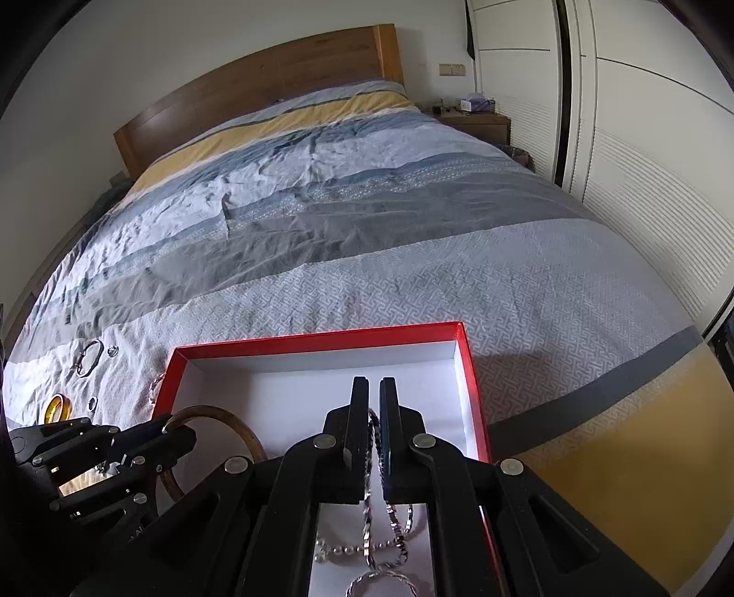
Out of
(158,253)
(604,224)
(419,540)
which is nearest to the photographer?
(419,540)

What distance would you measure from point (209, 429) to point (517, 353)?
0.737 feet

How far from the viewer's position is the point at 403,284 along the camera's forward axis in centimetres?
22.7

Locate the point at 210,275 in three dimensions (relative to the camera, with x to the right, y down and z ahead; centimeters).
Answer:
(-19.4, -4.4, 29.5)

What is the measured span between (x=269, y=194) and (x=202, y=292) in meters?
0.253

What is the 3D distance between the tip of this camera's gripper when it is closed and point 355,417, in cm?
3.7

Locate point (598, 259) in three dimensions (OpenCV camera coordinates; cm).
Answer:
(23.0, -5.5, 21.8)

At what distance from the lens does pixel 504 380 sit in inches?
6.41

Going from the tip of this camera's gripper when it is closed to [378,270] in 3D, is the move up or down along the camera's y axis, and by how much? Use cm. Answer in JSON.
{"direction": "up", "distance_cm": 7.3}

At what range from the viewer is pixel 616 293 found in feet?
0.613

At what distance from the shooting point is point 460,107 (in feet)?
4.298

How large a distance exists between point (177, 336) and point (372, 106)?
1155 mm

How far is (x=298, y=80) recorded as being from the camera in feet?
3.659

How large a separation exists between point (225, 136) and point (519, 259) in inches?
52.36

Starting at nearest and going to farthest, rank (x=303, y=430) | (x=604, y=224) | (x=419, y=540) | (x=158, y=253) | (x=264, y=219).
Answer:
(x=419, y=540)
(x=303, y=430)
(x=604, y=224)
(x=264, y=219)
(x=158, y=253)

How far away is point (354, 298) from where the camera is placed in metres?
0.225

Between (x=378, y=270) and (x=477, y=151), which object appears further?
(x=477, y=151)

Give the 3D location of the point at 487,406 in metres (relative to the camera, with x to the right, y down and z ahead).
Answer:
(0.069, 0.056, 0.154)

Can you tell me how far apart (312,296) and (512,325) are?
0.162 metres

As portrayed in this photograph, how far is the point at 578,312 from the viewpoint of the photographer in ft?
0.599

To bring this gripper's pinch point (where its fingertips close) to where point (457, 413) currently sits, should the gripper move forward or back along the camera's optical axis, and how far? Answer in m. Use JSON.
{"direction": "forward", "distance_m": 0.024}

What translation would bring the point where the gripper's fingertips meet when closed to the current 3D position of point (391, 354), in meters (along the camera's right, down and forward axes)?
(0.010, -0.011, 0.044)

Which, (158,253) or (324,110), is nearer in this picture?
(158,253)

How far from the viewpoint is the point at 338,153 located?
1.853ft

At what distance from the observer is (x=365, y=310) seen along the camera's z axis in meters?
0.217

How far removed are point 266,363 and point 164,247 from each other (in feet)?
1.385

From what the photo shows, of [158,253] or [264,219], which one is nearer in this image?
[264,219]
